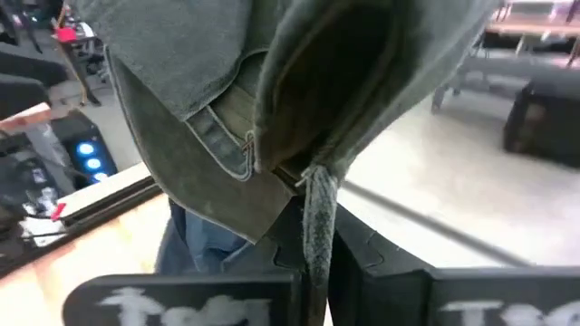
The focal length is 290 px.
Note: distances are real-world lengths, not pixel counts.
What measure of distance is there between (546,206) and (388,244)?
2.404 meters

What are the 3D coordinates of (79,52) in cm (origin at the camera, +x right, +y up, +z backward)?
(-275.7, 143.5, -384.0)

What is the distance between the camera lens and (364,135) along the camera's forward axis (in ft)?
0.255

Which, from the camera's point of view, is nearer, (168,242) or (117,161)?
(168,242)

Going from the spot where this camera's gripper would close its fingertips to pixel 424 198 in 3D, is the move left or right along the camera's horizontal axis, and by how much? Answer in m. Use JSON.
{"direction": "right", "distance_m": 0.902}

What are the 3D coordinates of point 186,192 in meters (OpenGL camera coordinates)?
(-0.050, -0.015, -0.145)

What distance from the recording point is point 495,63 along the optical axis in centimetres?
249.9

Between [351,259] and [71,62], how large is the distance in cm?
474.1

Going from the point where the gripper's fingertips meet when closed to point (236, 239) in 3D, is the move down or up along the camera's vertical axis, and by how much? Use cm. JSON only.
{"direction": "down", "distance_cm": 9.5}

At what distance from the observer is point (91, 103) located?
12.094ft

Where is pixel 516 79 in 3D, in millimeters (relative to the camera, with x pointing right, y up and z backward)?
(1941, 705, -2485)

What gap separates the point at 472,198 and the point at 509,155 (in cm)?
70.9

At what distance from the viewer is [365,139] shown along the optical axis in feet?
0.259

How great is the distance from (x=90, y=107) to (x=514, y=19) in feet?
14.667

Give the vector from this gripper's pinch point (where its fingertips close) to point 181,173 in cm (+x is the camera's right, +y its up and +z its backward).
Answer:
(-6.3, 1.3, -3.5)

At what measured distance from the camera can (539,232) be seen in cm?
167.8

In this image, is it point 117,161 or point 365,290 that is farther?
point 117,161

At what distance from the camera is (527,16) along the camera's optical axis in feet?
7.549

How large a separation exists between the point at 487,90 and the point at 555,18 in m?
0.714

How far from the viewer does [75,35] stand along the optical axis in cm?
346.6

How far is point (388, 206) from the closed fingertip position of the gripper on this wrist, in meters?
1.960

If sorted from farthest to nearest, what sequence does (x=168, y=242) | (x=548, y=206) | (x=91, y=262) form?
(x=548, y=206) → (x=91, y=262) → (x=168, y=242)

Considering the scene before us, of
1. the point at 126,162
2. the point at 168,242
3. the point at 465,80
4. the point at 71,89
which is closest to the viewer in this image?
the point at 168,242

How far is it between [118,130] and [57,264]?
2.829 meters

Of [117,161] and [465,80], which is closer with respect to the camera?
[117,161]

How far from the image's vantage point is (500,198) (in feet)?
6.313

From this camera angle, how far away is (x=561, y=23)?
6.902 feet
